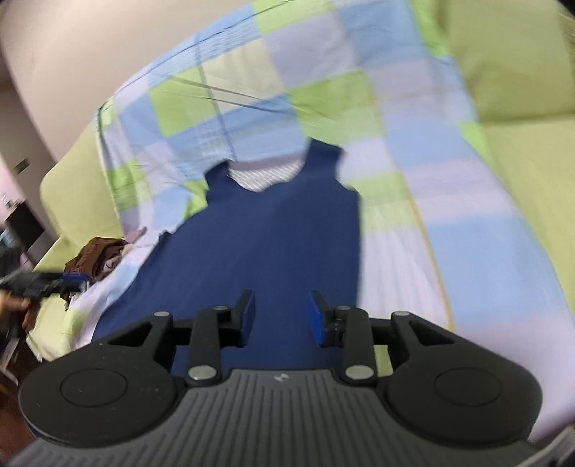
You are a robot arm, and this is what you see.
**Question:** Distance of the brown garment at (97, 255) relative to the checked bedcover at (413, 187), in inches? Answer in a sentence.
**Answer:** A string stretched from the checked bedcover at (413, 187) to the brown garment at (97, 255) would measure 30.8in.

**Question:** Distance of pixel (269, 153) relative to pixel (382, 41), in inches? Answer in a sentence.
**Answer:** A string stretched from pixel (382, 41) to pixel (269, 153) would measure 14.1in.

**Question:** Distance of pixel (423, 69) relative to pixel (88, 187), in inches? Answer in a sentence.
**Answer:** A string stretched from pixel (88, 187) to pixel (423, 69) would measure 46.7in.

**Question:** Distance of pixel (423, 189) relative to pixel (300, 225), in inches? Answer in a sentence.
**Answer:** A string stretched from pixel (300, 225) to pixel (423, 189) would measure 8.6in.

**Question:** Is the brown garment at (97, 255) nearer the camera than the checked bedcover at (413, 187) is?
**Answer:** no

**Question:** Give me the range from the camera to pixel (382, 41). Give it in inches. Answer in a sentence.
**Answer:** From the lens, pixel (382, 41) is about 15.7in away.

